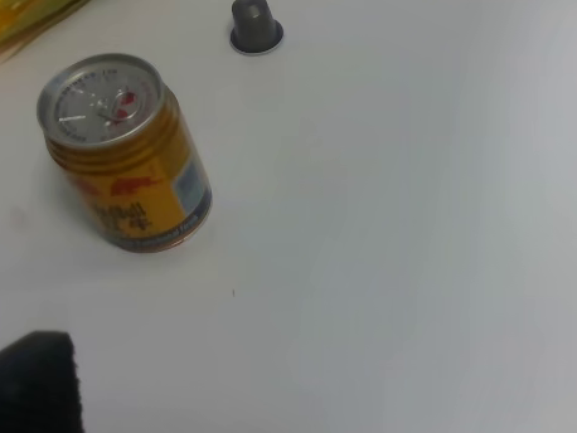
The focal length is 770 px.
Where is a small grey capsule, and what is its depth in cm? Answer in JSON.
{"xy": [255, 25], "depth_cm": 50.7}
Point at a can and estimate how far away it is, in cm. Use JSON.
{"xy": [125, 154], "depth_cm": 36.3}
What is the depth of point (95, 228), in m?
0.437
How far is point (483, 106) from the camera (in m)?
0.490
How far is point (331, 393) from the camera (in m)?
0.376
